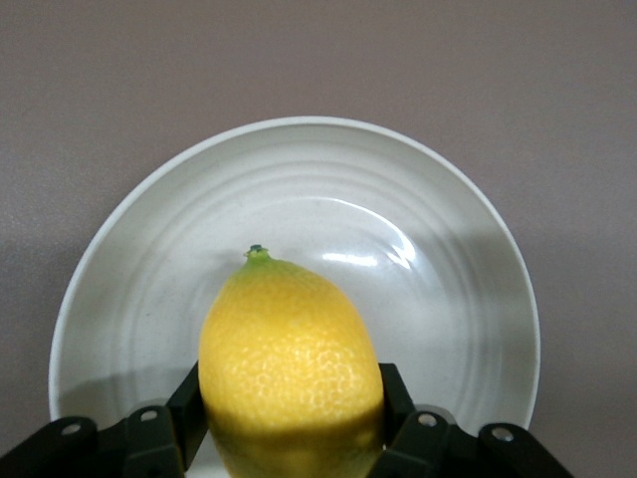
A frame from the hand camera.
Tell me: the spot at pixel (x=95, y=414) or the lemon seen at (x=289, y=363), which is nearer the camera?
the lemon seen at (x=289, y=363)
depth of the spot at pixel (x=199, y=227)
15.4 centimetres
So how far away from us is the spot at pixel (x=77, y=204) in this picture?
15.8 centimetres
